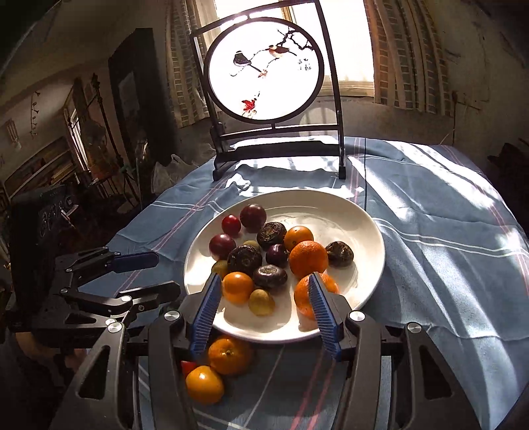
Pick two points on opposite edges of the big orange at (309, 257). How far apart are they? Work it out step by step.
Real size ~ 4.3 cm
Opposite edges: (289, 263), (326, 253)
Size in pixels = sqrt((326 - 289)**2 + (263 - 253)**2) = 38 px
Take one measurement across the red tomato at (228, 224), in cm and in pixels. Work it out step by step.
Real size ~ 3.0 cm
Opposite edges: (222, 220), (239, 230)
Size in pixels = sqrt((239 - 222)**2 + (230 - 220)**2) = 20 px
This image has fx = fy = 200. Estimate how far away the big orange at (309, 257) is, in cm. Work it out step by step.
Depth = focal length * real size / size in pixels = 200 * 4.3 / 38 = 22.6 cm
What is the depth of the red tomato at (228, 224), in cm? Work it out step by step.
Depth = focal length * real size / size in pixels = 200 * 3.0 / 20 = 30.0 cm
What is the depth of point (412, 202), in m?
0.311
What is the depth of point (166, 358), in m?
0.053
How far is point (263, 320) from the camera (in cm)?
19.9
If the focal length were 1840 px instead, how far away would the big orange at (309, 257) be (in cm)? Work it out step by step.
Depth = focal length * real size / size in pixels = 1840 * 4.3 / 38 = 208.2 cm
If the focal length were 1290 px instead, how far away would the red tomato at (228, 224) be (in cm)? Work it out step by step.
Depth = focal length * real size / size in pixels = 1290 * 3.0 / 20 = 193.5 cm
